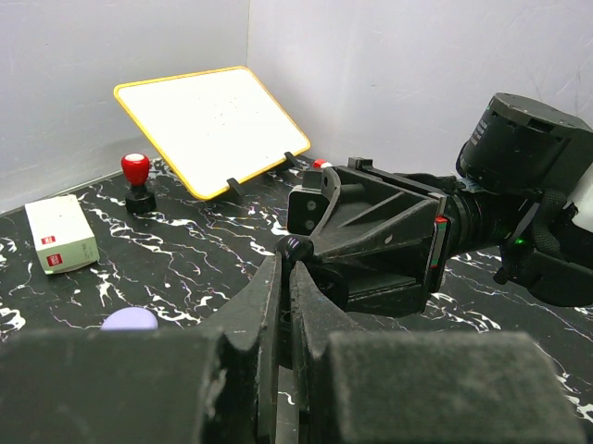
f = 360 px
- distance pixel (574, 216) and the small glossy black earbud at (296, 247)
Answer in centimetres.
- 20.4 centimeters
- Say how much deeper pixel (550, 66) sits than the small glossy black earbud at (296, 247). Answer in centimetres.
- 33.4 centimeters
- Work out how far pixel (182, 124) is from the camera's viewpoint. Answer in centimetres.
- 54.2 centimeters
